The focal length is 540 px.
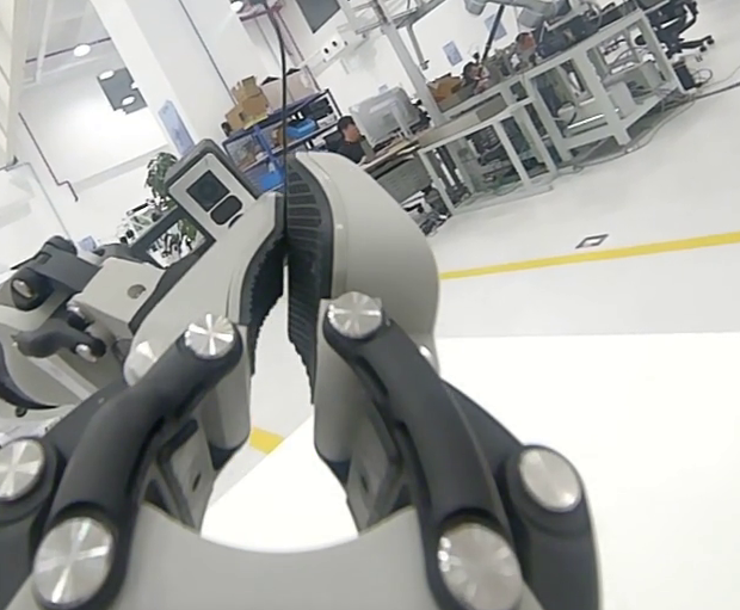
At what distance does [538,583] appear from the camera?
73mm

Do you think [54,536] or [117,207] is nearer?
[54,536]

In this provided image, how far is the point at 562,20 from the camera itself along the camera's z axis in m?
3.786

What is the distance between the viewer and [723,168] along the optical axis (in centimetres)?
275.1

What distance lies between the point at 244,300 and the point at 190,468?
0.097 ft

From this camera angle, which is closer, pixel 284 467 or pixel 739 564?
pixel 739 564

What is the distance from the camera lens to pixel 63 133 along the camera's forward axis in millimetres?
5591

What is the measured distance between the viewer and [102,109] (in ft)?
18.754

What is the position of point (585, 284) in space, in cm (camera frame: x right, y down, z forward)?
(86.0, -11.8, 240.3)

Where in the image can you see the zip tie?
(283, 78)

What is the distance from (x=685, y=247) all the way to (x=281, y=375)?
6.486ft

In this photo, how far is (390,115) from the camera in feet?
14.811

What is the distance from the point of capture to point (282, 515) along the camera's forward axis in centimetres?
61.1

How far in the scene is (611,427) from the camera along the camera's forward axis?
51.3cm

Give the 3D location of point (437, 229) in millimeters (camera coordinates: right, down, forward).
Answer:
(490, -622, 4254)

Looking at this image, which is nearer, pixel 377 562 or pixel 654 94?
pixel 377 562

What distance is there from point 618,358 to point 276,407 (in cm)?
227.5

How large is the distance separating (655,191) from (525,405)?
2721 millimetres
